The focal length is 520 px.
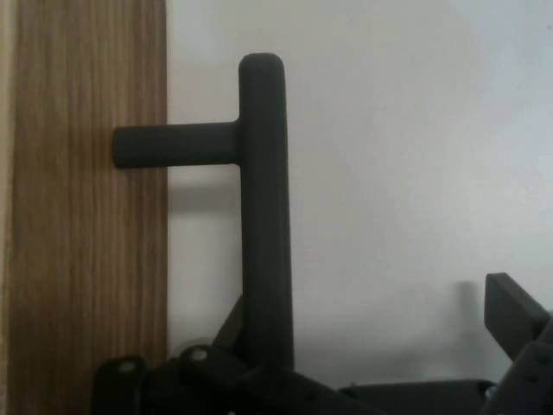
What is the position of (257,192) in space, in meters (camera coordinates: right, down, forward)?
(-0.005, -0.004, 0.140)

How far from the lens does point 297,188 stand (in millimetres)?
226

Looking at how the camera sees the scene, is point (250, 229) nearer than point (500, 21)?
Yes

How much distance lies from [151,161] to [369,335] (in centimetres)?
11.5

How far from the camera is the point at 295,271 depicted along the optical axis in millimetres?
221

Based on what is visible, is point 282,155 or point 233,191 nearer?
point 282,155

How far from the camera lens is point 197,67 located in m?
0.238

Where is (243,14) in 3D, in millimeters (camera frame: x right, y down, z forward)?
(-15, -88, 240)

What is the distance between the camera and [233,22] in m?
0.240

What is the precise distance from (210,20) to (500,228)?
156 millimetres

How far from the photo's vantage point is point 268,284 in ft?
0.441

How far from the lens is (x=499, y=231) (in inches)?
8.42

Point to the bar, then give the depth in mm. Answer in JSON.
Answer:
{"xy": [263, 217], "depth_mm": 138}

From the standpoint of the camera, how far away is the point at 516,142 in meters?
0.218

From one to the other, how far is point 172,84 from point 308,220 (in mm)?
88

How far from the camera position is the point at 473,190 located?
0.713 ft

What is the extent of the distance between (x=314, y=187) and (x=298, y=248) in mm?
27
